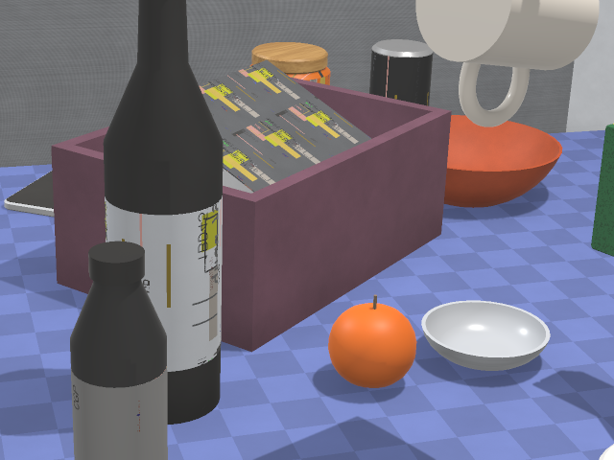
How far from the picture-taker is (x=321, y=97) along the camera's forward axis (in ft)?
3.86

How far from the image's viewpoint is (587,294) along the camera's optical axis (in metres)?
1.05

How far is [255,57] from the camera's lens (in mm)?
1233

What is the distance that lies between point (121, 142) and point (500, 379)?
1.091ft

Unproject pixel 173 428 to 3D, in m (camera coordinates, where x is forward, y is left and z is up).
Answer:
(0.822, 0.089, -0.132)

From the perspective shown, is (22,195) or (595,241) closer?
(595,241)

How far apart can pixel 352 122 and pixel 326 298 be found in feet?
0.74

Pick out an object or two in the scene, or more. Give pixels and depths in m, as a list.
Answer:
- bowl (484, 334): 0.958 m

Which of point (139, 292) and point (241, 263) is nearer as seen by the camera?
point (139, 292)

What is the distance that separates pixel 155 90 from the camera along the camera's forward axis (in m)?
0.76

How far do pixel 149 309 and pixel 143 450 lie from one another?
0.08m

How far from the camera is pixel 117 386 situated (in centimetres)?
66.7

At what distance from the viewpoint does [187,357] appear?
81.3 cm

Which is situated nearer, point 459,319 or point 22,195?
point 459,319

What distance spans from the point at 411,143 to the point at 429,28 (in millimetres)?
370

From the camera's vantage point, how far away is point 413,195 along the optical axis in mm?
1092

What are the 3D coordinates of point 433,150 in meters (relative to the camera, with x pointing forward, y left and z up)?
(1.105, -0.112, 0.070)

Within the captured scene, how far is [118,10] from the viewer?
158.2cm
